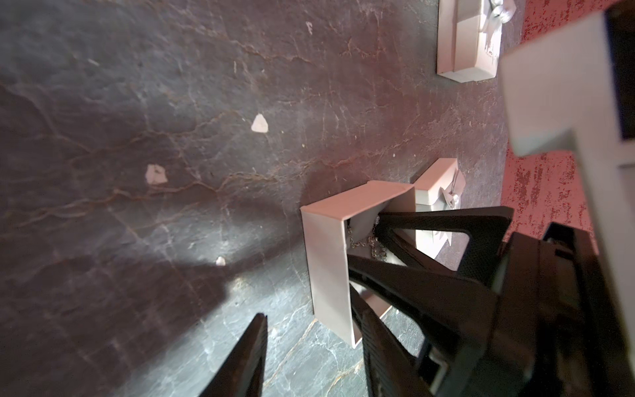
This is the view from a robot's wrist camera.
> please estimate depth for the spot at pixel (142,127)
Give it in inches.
3.1 in
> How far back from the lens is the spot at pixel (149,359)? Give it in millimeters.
89 mm
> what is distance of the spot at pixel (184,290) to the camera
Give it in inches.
3.7 in
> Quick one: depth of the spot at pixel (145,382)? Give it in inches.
3.5 in
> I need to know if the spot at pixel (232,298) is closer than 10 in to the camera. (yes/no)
yes
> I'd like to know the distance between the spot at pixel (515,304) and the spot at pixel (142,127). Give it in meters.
0.139 m
